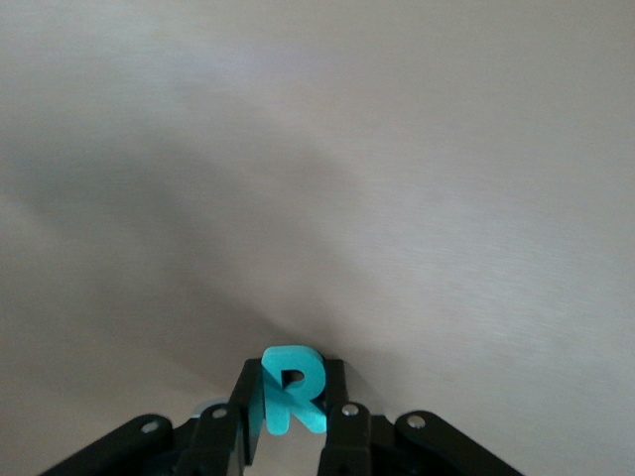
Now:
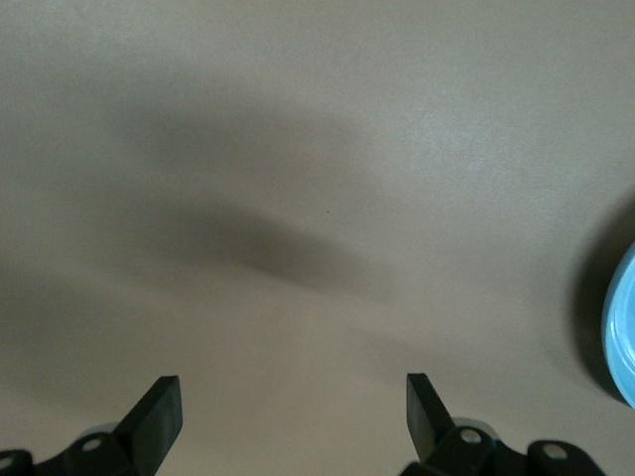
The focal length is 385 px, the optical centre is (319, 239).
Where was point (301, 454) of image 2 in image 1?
out of view
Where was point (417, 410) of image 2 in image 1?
on the gripper
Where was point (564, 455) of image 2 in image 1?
on the gripper
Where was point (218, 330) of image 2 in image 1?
out of view
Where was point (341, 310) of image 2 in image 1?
out of view
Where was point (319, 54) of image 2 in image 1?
out of view
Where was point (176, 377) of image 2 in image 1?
on the gripper
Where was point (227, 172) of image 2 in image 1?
[598, 414]
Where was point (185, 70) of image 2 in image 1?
[589, 256]
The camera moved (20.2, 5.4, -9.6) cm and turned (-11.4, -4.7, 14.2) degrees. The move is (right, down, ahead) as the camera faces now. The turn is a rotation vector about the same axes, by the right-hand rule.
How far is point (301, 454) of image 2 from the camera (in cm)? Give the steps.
Match in image 1: out of view, so can't triangulate
Estimated depth ≈ 31.1 cm
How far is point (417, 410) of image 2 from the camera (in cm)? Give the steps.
Match in image 1: it moves with the camera, so can't triangulate
Estimated depth ≈ 13.0 cm
